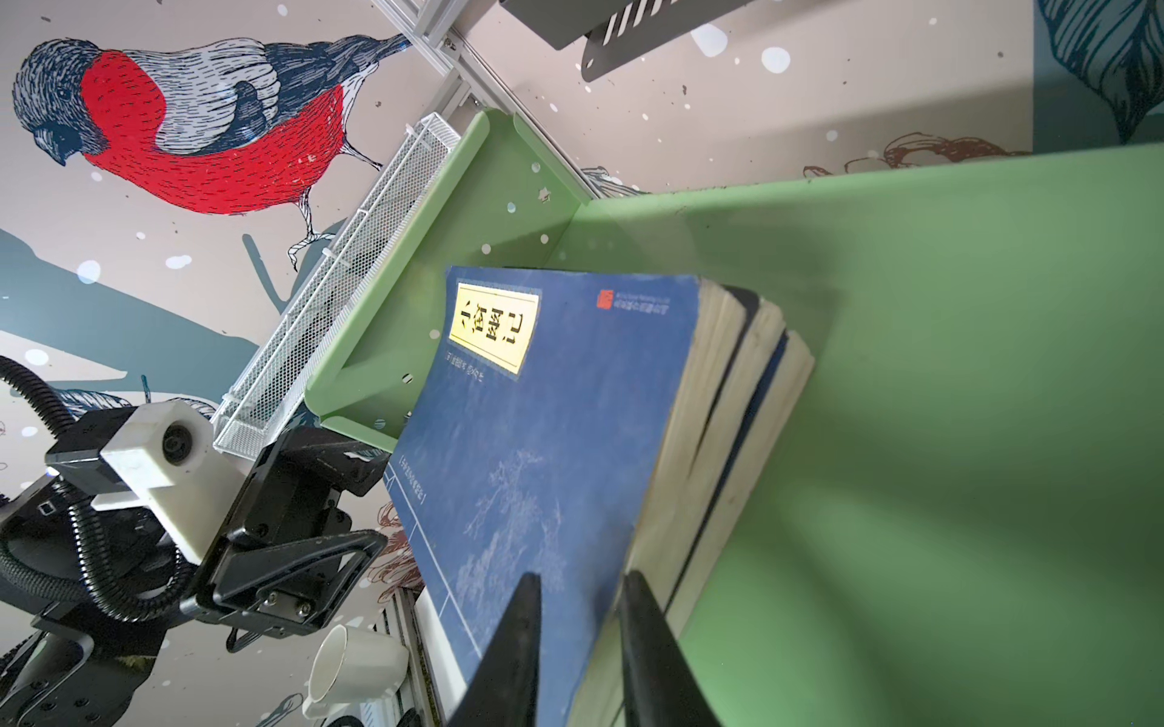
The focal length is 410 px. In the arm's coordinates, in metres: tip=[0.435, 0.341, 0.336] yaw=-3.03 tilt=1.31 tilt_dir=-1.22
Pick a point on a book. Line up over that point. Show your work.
Book: pixel (596, 422)
Spot straight below the gripper: (595, 597)
Gap right in the picture ≈ 0.008 m
Gap up in the picture ≈ 0.039 m
Picture right, in the arm's axes = (cos(yaw), sin(yaw)) = (cos(-3.03), sin(-3.03)) = (-0.994, -0.111)
Picture up, in the arm's axes = (-sin(yaw), cos(yaw)) = (0.111, -0.994)
Move = gap right * picture right + gap up * picture up = 0.008 * (-0.994, -0.111) + 0.039 * (0.111, -0.994) = (-0.004, -0.040) m
New position = tip + move = (0.435, 0.341) + (-0.004, -0.040) = (0.431, 0.301) m
Distance to move = sqrt((-0.004)^2 + (-0.040)^2) = 0.040 m
Lined up to begin with (within 0.02 m)? 0.040 >= 0.02, so no
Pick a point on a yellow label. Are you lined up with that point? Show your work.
Yellow label: pixel (495, 316)
Spot straight below the gripper: (595, 597)
Gap right in the picture ≈ -0.043 m
Gap up in the picture ≈ 0.111 m
Picture right, in the arm's axes = (cos(yaw), sin(yaw)) = (cos(-3.03), sin(-3.03)) = (-0.994, -0.111)
Picture up, in the arm's axes = (-sin(yaw), cos(yaw)) = (0.111, -0.994)
Move = gap right * picture right + gap up * picture up = -0.043 * (-0.994, -0.111) + 0.111 * (0.111, -0.994) = (0.055, -0.106) m
New position = tip + move = (0.435, 0.341) + (0.055, -0.106) = (0.490, 0.235) m
Distance to move = sqrt(0.055^2 + (-0.106)^2) = 0.119 m
Lined up (within 0.02 m)? 0.119 >= 0.02, so no
